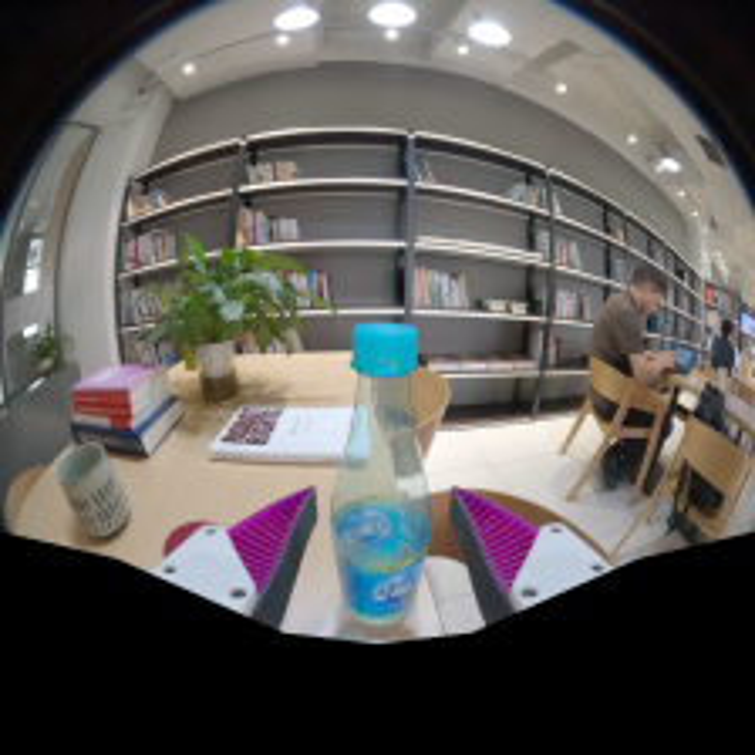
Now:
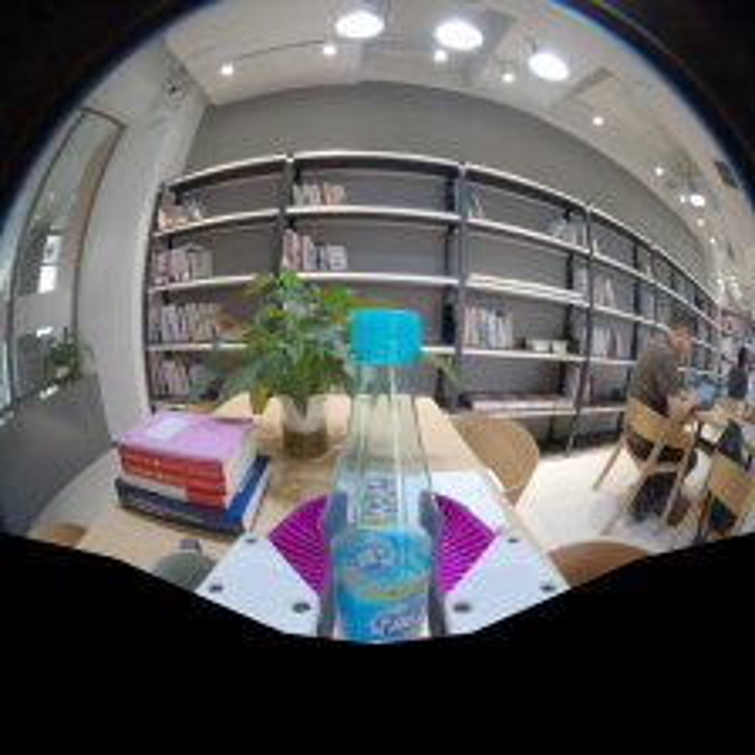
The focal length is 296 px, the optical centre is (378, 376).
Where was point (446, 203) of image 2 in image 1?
[398, 171]
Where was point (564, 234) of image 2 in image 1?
[524, 196]
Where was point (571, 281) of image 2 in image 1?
[532, 243]
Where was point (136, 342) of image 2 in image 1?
[110, 326]
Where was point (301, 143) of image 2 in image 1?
[256, 126]
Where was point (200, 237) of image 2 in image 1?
[164, 222]
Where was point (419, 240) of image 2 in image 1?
[370, 208]
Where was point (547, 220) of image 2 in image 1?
[506, 184]
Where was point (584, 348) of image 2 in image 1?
[546, 309]
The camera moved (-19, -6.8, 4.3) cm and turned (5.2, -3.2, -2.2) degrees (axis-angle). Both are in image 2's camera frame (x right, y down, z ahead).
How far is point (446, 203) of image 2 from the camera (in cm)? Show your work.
Same point in image 1: (398, 171)
Lens distortion: too large to triangulate
Estimated depth ≈ 179.7 cm
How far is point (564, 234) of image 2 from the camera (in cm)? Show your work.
Same point in image 1: (524, 196)
Lens distortion: too large to triangulate
Estimated depth ≈ 169.6 cm
